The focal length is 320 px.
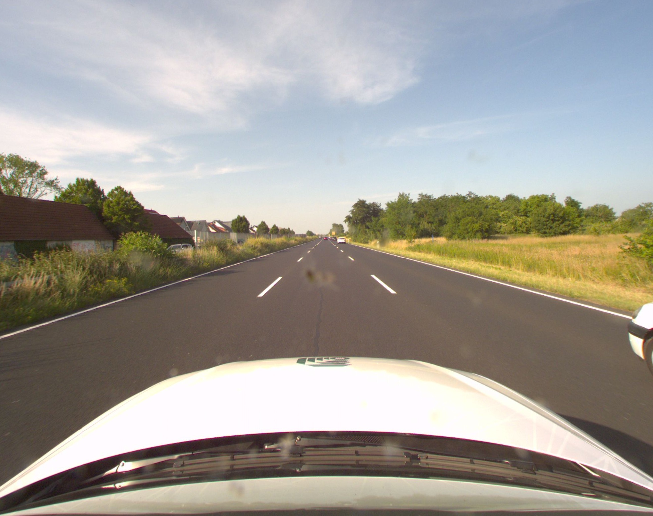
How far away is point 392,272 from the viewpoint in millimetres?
13450

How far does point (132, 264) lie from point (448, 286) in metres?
10.5

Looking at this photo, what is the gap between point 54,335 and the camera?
5.27 m

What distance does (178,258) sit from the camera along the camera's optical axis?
14331 mm

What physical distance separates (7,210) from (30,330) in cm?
3107

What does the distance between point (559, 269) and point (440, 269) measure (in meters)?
5.65

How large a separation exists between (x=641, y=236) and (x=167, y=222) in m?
58.0

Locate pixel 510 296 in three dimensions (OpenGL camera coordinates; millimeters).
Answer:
(4484, -915, -8060)

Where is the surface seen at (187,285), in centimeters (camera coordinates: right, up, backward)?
(-461, -90, -1069)

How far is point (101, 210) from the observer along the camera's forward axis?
119 feet

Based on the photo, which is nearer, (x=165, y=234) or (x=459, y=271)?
(x=459, y=271)

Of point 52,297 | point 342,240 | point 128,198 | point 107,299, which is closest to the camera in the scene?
point 52,297

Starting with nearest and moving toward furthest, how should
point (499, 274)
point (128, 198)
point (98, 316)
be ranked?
point (98, 316) → point (499, 274) → point (128, 198)

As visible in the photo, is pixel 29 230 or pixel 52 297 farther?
pixel 29 230

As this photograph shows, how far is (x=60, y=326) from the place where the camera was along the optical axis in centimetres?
589

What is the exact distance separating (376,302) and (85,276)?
298 inches

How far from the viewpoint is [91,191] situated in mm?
38381

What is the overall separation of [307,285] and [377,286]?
2.12 meters

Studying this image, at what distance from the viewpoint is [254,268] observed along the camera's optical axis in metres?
16.1

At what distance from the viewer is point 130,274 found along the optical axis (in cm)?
998

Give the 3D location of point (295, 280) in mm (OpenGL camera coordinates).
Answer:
(-1093, -765, -11350)

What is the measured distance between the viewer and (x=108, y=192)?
3863cm

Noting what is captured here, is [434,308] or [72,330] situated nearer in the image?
[72,330]
